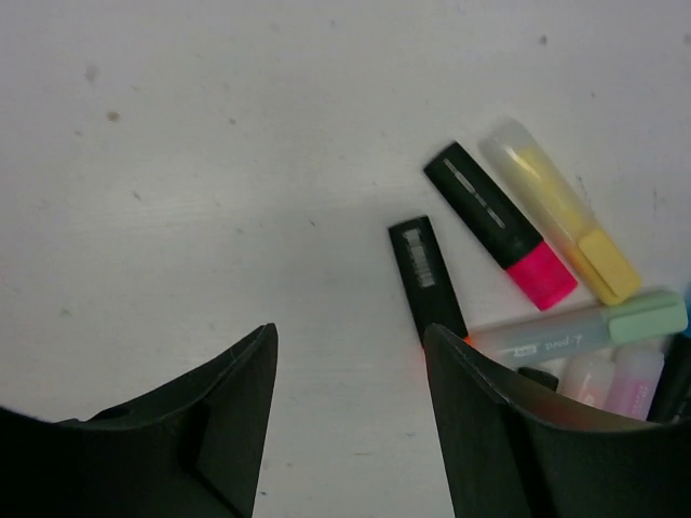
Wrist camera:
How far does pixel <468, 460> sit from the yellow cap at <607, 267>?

177 millimetres

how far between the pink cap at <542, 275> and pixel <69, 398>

300 millimetres

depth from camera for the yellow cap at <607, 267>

227 millimetres

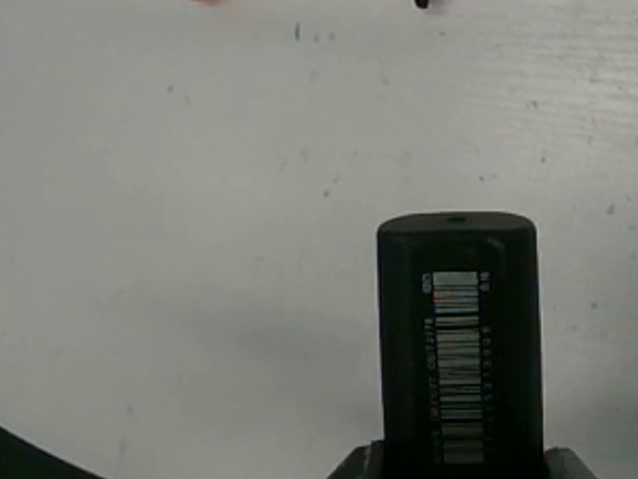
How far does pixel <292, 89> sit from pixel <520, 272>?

235 millimetres

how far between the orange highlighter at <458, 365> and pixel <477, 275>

14 millimetres

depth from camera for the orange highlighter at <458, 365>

125 millimetres

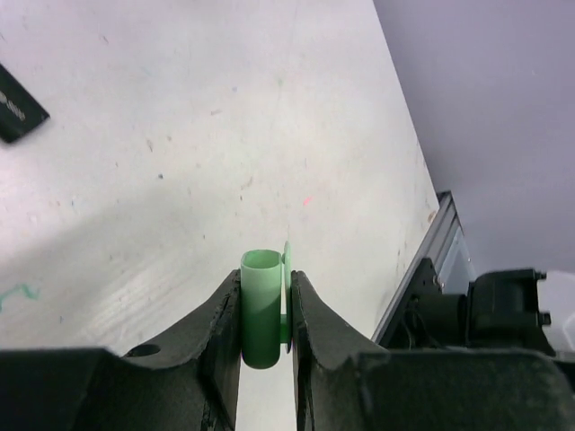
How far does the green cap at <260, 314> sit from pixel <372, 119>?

399 millimetres

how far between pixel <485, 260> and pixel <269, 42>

591 millimetres

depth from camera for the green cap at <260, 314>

119 millimetres

